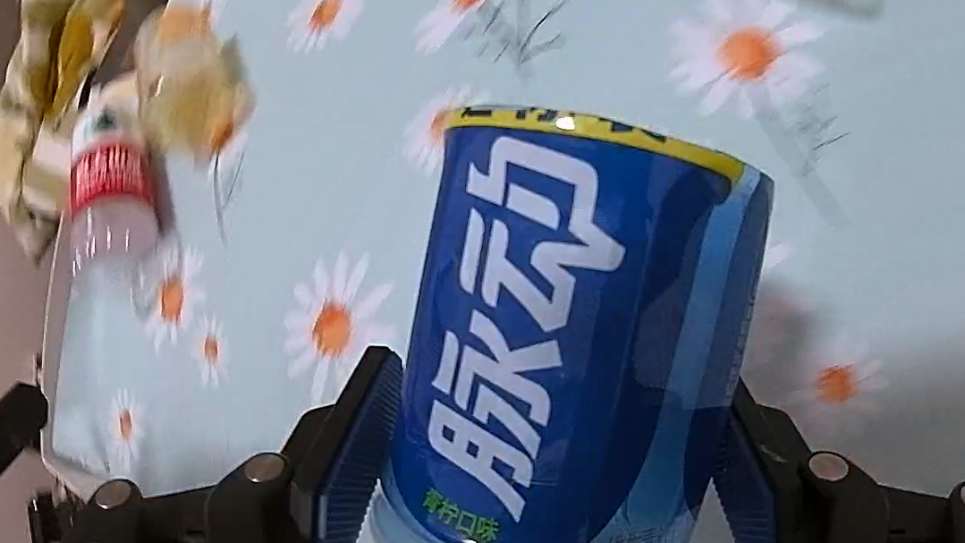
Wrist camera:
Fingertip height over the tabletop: 6 centimeters
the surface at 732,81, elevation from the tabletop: 0 centimeters
